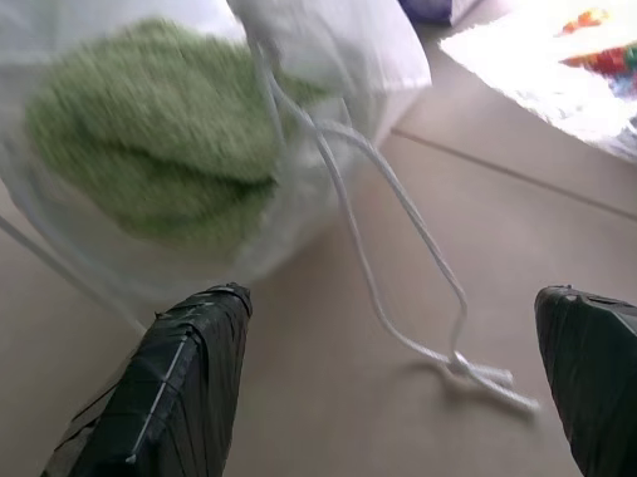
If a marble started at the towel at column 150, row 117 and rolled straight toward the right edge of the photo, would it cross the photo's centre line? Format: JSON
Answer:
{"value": "yes"}
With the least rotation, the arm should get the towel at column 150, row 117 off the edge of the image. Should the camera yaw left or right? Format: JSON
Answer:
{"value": "right"}
